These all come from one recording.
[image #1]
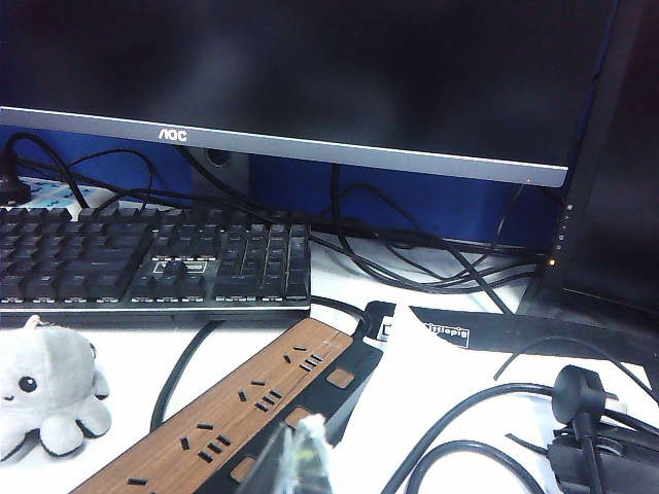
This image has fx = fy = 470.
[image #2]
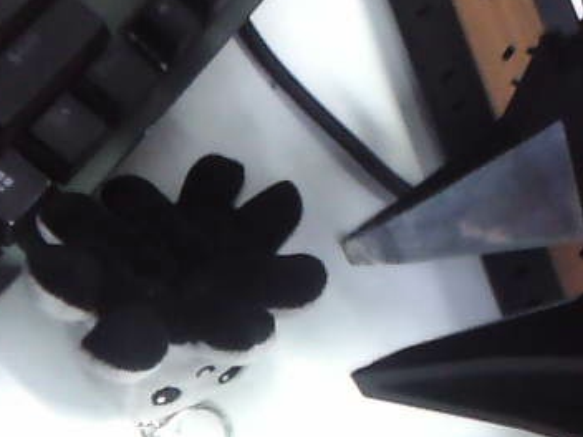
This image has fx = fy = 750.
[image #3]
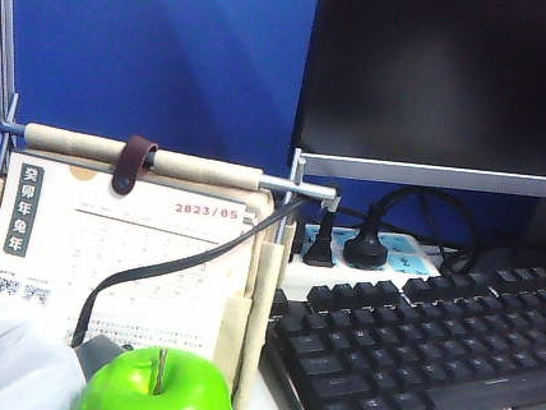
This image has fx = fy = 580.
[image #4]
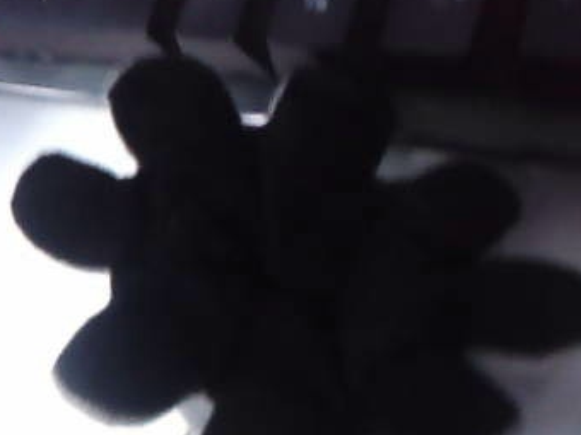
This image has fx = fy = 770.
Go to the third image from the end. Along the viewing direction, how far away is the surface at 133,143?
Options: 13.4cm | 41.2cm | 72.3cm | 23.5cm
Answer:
23.5cm
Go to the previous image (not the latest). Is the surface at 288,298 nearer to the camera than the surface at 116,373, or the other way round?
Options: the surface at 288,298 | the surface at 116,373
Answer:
the surface at 116,373
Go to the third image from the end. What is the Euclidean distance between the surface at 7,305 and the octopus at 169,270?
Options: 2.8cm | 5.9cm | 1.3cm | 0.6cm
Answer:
5.9cm
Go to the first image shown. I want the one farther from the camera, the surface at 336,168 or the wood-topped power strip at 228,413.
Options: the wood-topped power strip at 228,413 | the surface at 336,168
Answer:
the surface at 336,168
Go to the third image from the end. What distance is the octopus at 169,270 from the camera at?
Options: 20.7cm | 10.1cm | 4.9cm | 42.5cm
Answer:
20.7cm
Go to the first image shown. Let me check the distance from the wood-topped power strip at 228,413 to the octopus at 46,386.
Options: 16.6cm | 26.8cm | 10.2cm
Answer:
10.2cm
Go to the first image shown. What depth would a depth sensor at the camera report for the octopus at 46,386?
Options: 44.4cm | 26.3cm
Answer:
26.3cm
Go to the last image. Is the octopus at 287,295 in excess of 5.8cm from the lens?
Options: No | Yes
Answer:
Yes
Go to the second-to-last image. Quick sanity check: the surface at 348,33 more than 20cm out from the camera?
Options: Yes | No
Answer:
Yes
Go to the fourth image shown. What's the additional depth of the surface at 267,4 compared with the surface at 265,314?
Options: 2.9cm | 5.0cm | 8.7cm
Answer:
2.9cm
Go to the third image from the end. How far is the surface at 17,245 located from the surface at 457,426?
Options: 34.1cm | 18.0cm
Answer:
18.0cm
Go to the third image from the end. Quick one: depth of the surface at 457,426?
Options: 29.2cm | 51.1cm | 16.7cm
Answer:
29.2cm
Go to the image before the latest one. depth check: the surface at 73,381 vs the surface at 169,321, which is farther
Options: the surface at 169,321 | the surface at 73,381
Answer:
the surface at 169,321
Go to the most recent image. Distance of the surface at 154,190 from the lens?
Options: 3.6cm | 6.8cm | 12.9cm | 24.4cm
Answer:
12.9cm
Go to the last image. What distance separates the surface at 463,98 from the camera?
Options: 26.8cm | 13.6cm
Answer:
13.6cm
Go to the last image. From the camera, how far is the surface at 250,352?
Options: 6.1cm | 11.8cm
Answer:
11.8cm
